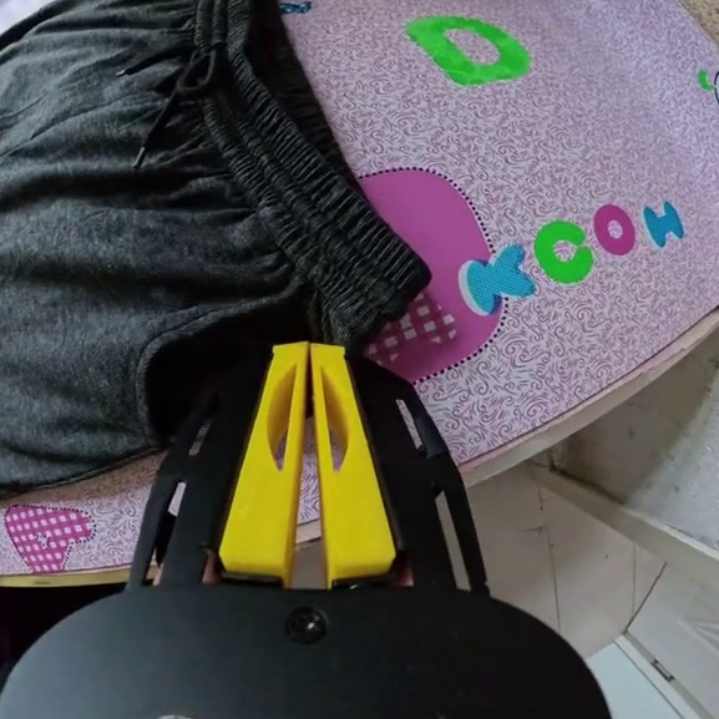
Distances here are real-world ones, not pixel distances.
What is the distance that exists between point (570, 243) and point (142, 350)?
25.9 cm

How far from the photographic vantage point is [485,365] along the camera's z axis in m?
0.196

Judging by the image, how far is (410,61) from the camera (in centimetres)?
20.1

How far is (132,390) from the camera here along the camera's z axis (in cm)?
15.4

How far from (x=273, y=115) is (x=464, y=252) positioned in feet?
0.434

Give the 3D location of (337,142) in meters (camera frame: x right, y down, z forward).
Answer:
(-0.010, -0.135, 0.195)

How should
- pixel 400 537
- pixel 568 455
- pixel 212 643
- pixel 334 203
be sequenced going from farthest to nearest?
pixel 568 455
pixel 334 203
pixel 400 537
pixel 212 643

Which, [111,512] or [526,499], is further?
[526,499]

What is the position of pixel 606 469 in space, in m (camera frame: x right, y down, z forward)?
(0.479, 0.207, 0.571)

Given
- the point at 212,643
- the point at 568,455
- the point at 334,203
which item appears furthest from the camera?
the point at 568,455

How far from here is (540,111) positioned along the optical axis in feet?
0.677

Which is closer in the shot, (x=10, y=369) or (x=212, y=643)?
(x=212, y=643)

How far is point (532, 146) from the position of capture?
0.669 ft

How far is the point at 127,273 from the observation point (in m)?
0.157

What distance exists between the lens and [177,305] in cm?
16.6

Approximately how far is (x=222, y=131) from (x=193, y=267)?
0.088 m

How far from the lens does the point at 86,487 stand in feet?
0.584

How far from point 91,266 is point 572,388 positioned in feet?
0.962

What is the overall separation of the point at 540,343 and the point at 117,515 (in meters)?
0.286

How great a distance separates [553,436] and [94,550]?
315 millimetres

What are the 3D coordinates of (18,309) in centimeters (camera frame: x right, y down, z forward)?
(-24.3, -3.5, 17.2)

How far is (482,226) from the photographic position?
199 mm

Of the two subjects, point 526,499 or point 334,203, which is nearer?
point 334,203
